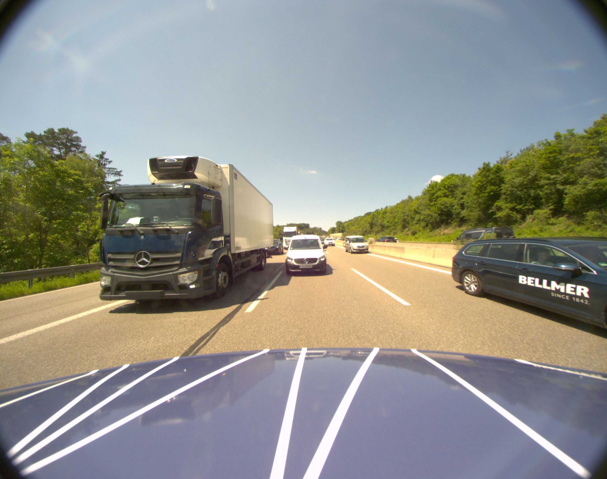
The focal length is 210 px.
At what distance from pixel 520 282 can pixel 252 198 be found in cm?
843

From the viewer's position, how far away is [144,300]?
448 centimetres

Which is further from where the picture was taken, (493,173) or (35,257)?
(493,173)

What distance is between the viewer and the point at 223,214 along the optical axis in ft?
21.4

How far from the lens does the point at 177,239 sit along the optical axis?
4579 millimetres

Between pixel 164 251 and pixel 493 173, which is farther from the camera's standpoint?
pixel 493 173

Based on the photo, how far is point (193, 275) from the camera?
185 inches

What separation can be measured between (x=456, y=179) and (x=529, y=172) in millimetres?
20234

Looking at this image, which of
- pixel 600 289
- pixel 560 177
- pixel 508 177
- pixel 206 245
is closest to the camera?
pixel 600 289

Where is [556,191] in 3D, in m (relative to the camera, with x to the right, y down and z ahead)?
(37.71, -7.56, 31.92)

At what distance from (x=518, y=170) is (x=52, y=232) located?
60.7 meters

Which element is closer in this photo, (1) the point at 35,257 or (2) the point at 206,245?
(2) the point at 206,245

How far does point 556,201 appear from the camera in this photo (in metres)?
32.8

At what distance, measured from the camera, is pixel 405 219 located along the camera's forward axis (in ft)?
260

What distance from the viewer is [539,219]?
32.3m

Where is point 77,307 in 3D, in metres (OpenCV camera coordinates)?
(-6.14, 1.79, 5.77)

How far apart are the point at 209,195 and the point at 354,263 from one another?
10.3 m

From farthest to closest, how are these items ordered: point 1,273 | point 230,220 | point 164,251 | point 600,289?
point 1,273
point 230,220
point 164,251
point 600,289

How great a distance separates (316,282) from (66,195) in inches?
931

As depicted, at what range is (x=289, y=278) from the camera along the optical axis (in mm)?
9209

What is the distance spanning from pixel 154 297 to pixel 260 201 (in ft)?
22.1

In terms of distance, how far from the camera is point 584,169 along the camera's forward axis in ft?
88.8

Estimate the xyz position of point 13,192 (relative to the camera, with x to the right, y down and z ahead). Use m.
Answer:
(-18.68, -3.16, 13.68)
